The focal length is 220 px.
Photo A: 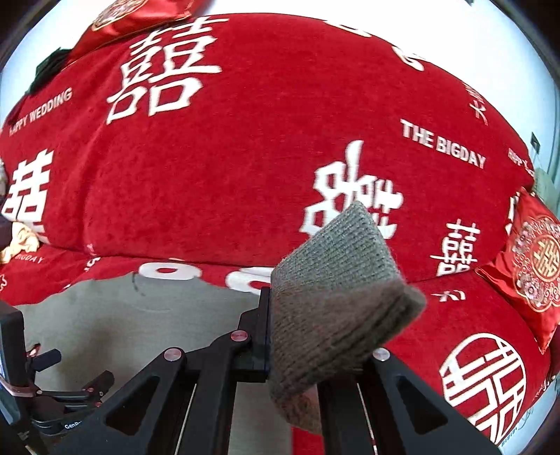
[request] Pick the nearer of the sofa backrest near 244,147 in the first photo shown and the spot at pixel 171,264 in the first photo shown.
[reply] The sofa backrest near 244,147 in the first photo shown.
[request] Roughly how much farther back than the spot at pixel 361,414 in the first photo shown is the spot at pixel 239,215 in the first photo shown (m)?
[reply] 0.300 m.
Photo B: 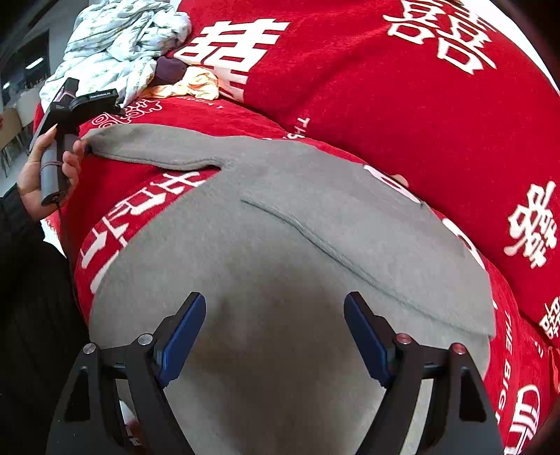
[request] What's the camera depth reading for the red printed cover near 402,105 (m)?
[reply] 0.284 m.
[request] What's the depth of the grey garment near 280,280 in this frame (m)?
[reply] 0.173 m.
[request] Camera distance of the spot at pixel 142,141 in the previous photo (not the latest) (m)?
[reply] 0.294 m.
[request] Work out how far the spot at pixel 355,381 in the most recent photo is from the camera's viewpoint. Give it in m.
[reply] 0.127 m.
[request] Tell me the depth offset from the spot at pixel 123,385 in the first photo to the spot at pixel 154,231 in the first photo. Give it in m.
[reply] 0.177 m.
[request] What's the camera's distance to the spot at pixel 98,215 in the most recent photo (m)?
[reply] 0.218 m.
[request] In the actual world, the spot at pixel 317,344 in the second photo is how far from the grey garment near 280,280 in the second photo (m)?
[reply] 0.059 m.
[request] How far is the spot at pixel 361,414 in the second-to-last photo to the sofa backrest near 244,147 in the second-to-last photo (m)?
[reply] 0.336 m.
